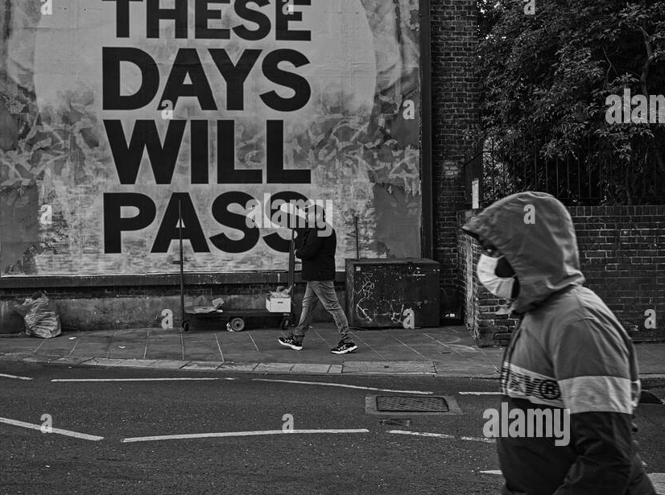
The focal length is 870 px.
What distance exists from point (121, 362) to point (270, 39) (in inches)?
248

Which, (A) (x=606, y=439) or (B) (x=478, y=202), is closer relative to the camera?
(A) (x=606, y=439)

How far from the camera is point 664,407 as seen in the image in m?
8.63

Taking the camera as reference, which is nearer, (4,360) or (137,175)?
(4,360)

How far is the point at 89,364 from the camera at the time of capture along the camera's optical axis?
1117 centimetres

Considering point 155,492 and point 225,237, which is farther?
point 225,237

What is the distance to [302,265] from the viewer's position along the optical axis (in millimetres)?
13359

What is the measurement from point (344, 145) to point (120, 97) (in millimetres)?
3858

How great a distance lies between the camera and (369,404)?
8.54 metres

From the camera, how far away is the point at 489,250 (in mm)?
2879

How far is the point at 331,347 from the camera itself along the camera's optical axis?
12280 millimetres

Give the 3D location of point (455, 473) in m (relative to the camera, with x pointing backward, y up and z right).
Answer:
(-6.17, -1.60, 0.87)

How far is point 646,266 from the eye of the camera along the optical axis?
1266 cm

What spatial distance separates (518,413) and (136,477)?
3896 millimetres

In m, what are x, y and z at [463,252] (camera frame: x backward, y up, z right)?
(-14.48, -0.08, 2.16)

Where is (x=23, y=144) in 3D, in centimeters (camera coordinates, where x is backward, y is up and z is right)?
(-1401, 170, -508)

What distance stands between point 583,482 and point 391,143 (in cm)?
1281

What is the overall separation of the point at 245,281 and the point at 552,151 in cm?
540

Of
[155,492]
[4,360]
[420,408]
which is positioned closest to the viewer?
[155,492]

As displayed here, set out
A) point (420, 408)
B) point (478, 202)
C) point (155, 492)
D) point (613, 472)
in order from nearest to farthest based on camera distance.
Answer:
point (613, 472), point (155, 492), point (420, 408), point (478, 202)

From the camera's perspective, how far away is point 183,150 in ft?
47.8

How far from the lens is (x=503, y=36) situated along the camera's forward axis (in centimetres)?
1492

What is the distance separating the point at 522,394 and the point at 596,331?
1.08ft
